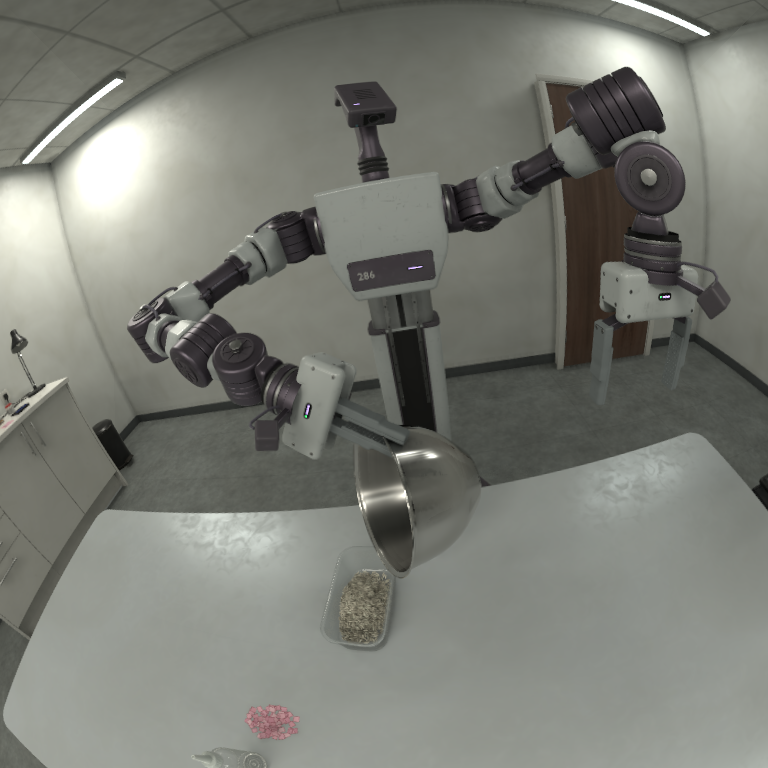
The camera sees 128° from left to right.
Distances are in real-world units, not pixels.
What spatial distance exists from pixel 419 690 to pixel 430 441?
0.338m

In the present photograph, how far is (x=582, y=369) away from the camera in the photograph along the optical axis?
2238mm

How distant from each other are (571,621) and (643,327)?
2.603 meters

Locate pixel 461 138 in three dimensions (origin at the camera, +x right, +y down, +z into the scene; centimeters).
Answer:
(46.9, -148.7, 167.5)

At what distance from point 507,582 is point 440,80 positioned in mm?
2379

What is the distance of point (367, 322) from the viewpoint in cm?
230.0

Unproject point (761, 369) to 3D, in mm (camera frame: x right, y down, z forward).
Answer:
(2808, -108, 1430)

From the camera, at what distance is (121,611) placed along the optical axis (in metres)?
0.430

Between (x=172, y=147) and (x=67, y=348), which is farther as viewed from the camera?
(x=67, y=348)

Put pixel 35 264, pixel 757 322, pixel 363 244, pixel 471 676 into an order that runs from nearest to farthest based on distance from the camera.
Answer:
pixel 471 676, pixel 363 244, pixel 757 322, pixel 35 264

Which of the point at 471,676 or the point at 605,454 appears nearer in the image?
the point at 471,676

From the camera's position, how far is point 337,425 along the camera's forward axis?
374 millimetres

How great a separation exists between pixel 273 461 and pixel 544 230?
2281 mm

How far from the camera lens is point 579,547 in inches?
17.74

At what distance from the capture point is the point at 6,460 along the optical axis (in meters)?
0.998

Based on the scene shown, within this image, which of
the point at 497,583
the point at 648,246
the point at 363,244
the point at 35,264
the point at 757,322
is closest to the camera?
the point at 648,246

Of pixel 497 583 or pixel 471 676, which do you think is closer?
pixel 471 676

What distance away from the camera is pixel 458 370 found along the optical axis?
96.52 inches

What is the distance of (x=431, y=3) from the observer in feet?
3.839

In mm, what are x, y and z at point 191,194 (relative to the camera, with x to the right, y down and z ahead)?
(-1309, -1288, 1832)

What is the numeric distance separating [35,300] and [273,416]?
7.374 ft

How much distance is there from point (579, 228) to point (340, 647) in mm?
2383

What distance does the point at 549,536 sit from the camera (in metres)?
0.487
